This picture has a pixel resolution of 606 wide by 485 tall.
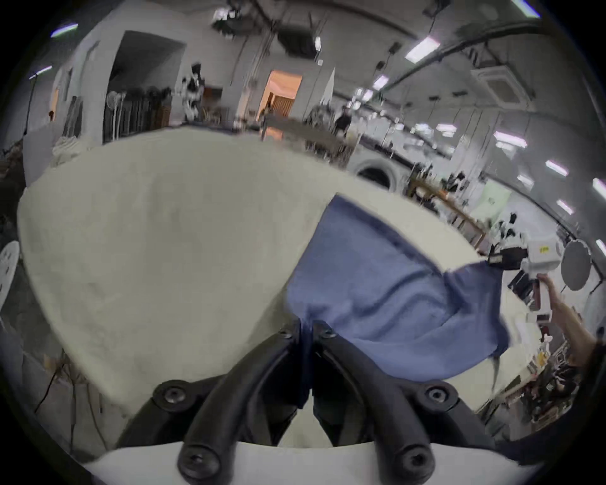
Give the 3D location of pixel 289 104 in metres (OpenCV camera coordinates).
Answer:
(-0.486, -4.865, 5.095)

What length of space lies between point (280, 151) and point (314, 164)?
0.651 ft

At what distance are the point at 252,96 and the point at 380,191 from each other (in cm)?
649.4

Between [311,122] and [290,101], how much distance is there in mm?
5195

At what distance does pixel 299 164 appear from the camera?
2.407 feet

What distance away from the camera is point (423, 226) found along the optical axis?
71.8 cm

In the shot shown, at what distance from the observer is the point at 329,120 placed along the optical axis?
145.0 cm

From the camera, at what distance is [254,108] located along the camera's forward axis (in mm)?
4961

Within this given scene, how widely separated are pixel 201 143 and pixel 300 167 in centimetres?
41.3

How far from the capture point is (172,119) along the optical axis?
302.8 cm

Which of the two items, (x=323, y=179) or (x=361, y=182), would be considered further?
(x=361, y=182)

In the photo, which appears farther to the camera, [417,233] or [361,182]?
[361,182]

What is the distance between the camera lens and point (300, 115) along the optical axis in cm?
514.7

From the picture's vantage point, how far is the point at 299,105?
4967mm

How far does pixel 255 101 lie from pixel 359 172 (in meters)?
5.837

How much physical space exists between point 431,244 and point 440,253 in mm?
49

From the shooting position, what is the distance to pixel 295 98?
4.834 m

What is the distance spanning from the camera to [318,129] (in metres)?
1.475

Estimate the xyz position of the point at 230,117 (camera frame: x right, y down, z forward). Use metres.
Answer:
(-2.373, -4.092, 4.623)

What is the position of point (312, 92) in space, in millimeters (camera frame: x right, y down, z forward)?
(309, -5050, 4669)
